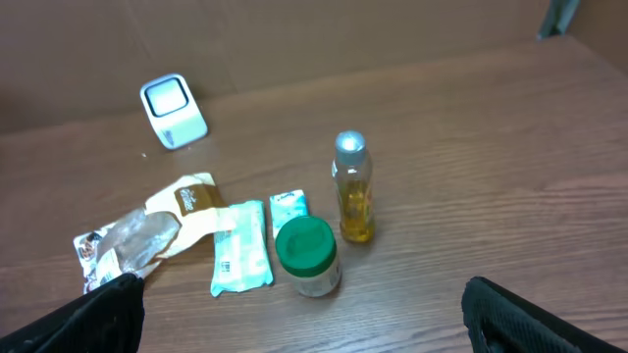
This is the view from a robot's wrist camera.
> In image coordinates where y increases downward, which object has the smaller y value: the green lid or the silver cap at column 349, row 140?
A) the silver cap
B) the green lid
A) the silver cap
> Centered and lined up on top of the green lid, would the silver cap at column 349, row 140 extend past both ends of it?
A) no
B) yes
A) no
> If the silver cap at column 349, row 140 were set centered on the green lid, would some of the green lid still show around it when seen from above?
A) no
B) yes
B) yes
